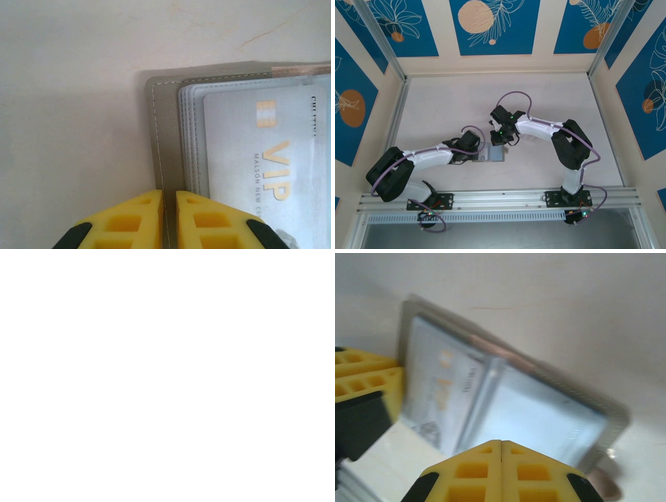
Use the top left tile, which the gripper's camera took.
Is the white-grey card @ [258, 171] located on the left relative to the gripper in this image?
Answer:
no
